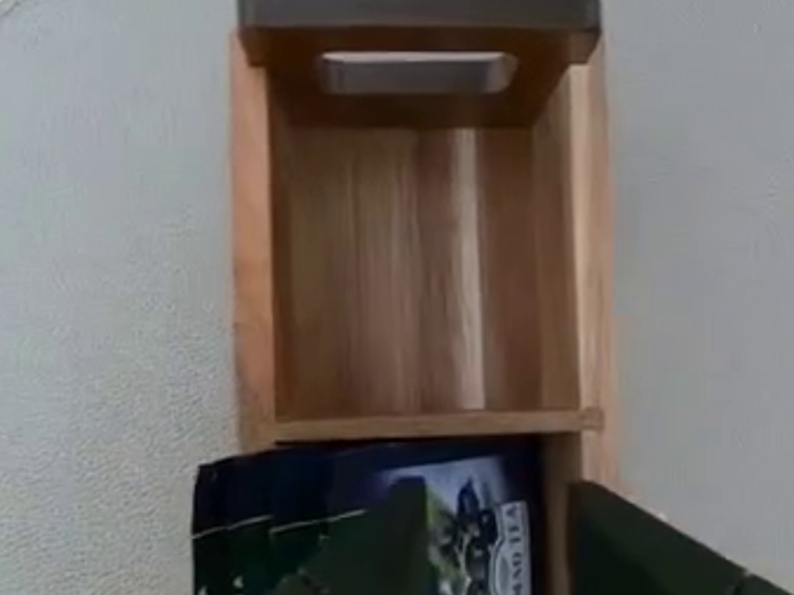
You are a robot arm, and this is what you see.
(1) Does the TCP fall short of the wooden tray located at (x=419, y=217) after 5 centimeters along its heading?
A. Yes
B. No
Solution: A
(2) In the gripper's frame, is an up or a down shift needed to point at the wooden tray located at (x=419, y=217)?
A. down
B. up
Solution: B
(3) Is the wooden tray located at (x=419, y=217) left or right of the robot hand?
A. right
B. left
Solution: B
